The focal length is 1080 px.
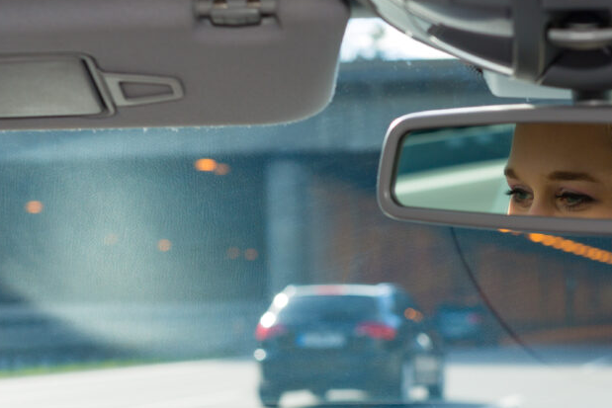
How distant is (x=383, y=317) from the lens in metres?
10.6

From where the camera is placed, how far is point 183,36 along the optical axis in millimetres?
2567

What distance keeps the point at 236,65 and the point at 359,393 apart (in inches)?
211

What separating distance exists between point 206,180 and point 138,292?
96 cm

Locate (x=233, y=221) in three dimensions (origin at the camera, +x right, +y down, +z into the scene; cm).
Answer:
(-29, 7, 449)

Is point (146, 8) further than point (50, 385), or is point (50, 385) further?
point (50, 385)

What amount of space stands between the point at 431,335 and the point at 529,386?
7.36 feet

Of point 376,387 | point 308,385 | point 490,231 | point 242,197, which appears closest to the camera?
point 490,231

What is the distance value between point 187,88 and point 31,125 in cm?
57

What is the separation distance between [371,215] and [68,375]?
530 centimetres

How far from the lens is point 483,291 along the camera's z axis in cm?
392

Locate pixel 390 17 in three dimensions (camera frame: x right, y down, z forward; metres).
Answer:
(0.17, -0.36, 2.13)

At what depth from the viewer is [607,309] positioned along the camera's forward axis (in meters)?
20.2

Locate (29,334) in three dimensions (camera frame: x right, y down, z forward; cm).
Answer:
(-241, 115, 964)

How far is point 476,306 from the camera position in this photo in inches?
656

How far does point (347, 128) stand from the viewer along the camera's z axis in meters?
3.91

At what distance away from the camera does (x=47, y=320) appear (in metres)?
8.54

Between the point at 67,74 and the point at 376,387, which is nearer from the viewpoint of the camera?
the point at 67,74

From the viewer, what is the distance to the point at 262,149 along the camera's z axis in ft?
13.9

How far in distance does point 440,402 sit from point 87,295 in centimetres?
500

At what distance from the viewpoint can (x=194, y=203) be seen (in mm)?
4150

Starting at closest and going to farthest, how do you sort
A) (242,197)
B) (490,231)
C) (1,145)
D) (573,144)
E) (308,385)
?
1. (573,144)
2. (490,231)
3. (1,145)
4. (242,197)
5. (308,385)

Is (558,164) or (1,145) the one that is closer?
(558,164)
